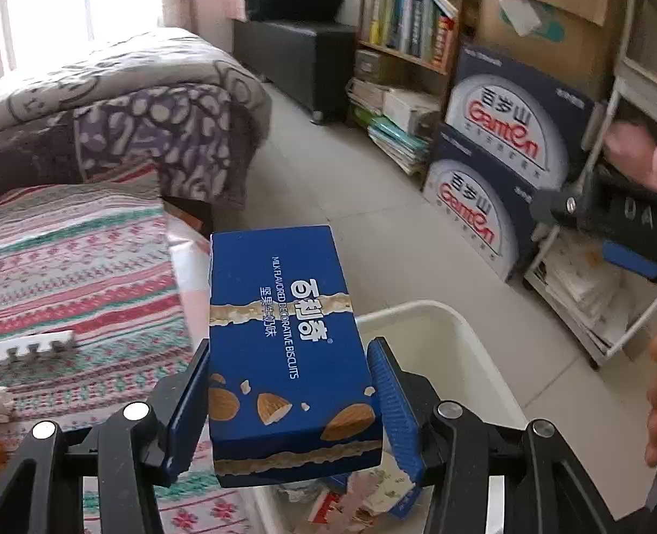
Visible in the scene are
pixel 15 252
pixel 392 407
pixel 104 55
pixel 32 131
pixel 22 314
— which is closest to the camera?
pixel 392 407

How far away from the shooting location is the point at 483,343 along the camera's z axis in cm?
61.4

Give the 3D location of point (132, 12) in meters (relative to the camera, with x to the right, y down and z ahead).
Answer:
(-1.335, -1.839, 1.540)

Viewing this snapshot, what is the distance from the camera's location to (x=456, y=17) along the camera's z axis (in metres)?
0.607

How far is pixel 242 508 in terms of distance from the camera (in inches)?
6.71

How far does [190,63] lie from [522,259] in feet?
2.698

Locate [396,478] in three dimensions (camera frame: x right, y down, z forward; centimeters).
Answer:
(9.6, 27.5, 36.8)

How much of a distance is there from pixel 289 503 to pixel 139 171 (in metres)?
0.541

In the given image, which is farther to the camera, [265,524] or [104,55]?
[104,55]

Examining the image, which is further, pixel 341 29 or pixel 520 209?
pixel 341 29

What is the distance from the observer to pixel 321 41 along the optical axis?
97.8cm

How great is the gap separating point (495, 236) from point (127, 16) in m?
2.626

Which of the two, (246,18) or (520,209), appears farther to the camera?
(246,18)

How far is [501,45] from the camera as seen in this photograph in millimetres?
557

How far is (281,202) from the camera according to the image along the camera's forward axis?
856 mm

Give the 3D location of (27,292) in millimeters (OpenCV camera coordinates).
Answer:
(-328, 29, 253)

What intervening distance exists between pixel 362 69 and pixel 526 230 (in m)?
0.799

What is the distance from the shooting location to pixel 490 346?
60.9 centimetres

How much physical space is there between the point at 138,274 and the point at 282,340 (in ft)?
0.838

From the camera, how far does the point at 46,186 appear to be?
38.8cm

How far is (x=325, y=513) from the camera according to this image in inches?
13.09

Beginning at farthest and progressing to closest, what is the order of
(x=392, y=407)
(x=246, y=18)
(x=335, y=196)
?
(x=246, y=18), (x=335, y=196), (x=392, y=407)

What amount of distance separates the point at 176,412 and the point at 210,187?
1.629 feet
